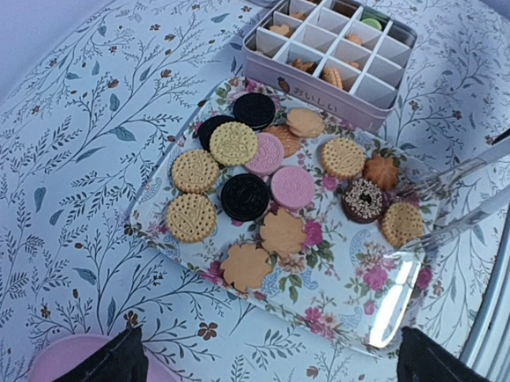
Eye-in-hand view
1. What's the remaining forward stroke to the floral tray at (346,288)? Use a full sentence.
The forward distance from the fingertips along the approach axis to the floral tray is 5.7 inches.
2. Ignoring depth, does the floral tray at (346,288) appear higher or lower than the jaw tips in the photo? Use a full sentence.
The floral tray at (346,288) is higher in the photo.
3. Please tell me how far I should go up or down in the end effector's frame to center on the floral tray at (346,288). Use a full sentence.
For the arm to point straight at the floral tray at (346,288), its up/down shift in the gripper's own frame is 4.2 inches down.
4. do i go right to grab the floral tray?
yes
